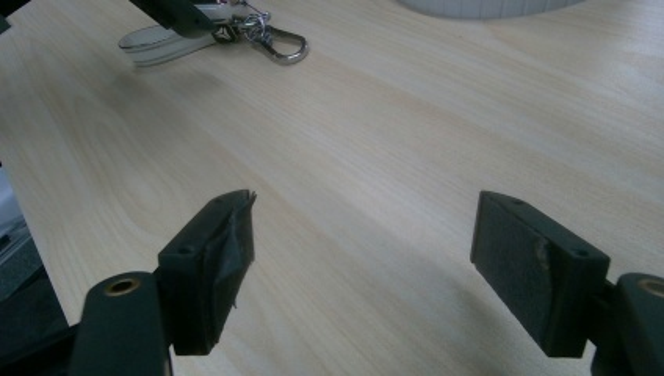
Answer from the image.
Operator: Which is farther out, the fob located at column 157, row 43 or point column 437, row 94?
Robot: fob located at column 157, row 43
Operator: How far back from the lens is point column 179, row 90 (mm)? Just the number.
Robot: 227
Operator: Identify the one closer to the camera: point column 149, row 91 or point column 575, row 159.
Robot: point column 575, row 159
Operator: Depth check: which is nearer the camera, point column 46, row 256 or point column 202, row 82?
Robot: point column 46, row 256
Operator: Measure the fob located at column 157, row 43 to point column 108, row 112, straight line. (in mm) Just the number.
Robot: 59
